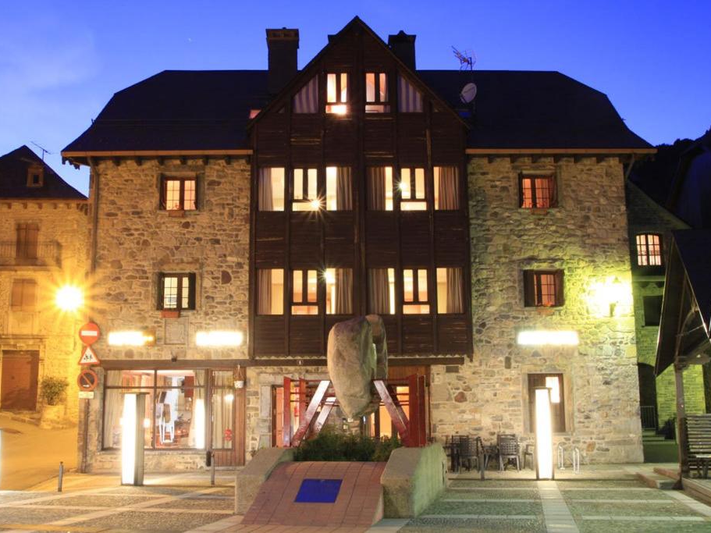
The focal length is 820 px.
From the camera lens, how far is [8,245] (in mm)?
33564

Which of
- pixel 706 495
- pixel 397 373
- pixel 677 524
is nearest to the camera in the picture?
pixel 677 524

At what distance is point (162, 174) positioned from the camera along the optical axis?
2319 centimetres

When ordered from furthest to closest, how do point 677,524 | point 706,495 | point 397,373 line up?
point 397,373 → point 706,495 → point 677,524

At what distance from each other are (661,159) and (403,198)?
117 ft

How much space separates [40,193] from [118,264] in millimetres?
13539

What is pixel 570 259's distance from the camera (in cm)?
2291

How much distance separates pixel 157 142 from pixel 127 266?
11.9ft

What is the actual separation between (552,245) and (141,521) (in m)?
14.6

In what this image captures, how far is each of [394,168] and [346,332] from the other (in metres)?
10.5

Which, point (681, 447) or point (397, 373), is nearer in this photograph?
point (681, 447)

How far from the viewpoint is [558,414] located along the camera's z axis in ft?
73.8

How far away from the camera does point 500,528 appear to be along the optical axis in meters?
11.1

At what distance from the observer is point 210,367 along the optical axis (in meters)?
22.3

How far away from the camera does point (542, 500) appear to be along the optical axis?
14529mm

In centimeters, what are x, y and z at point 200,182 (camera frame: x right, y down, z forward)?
(-442, -238, 2323)

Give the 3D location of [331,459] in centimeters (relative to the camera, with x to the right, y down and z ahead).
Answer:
(-41, 326, 1382)

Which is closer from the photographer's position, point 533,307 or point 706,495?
point 706,495

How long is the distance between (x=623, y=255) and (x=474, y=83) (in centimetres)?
783

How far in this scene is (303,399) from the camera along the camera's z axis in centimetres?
1597

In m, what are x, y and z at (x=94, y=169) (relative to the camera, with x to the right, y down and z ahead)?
(-7.40, -2.75, 23.11)

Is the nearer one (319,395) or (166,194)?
(319,395)

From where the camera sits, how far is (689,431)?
15712 millimetres
